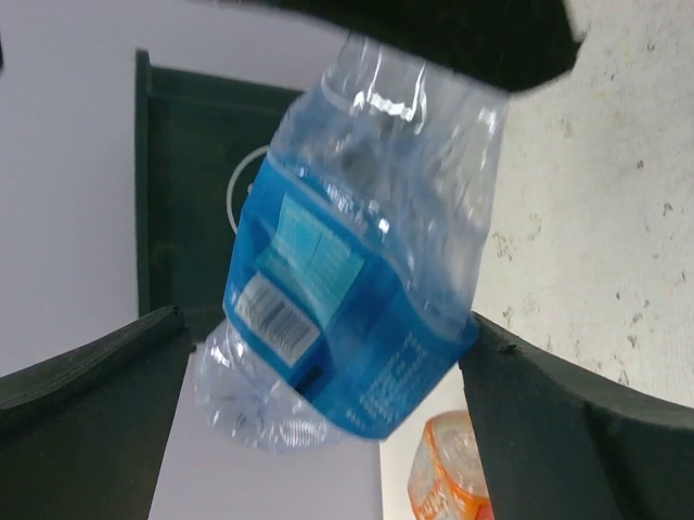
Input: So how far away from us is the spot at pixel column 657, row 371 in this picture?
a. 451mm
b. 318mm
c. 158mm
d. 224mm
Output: b
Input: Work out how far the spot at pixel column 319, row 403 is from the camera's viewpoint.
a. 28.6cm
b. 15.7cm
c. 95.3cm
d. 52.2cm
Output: b
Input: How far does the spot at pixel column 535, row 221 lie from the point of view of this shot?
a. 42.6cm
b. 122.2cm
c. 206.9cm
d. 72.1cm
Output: a
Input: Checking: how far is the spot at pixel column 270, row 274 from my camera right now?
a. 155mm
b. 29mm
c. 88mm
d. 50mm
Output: a
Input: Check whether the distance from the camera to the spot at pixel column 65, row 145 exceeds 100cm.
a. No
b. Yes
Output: a
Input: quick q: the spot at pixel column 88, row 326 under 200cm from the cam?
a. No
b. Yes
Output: b
